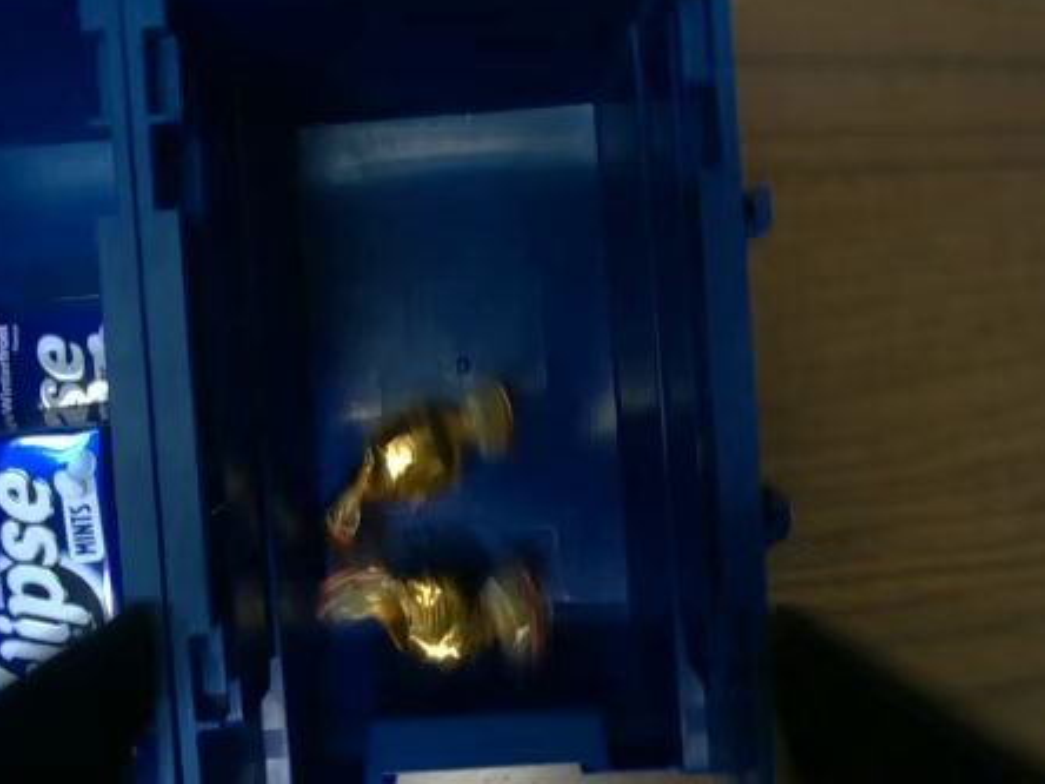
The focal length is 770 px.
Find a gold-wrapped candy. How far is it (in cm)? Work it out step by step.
Pixel: (420, 441)
Opposite edges: (336, 499), (510, 399)
Size in the image = sqrt((510 - 336)^2 + (499 - 399)^2) = 201 px
Actual size: about 5.2 cm
Distance from the camera = focal length * actual size / size in the image = 770 * 5.2 / 201 = 19.9 cm
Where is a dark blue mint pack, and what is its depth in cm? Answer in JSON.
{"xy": [29, 479], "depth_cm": 15.5}
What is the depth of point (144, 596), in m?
0.124
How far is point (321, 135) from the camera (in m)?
0.203
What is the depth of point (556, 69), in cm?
18.0
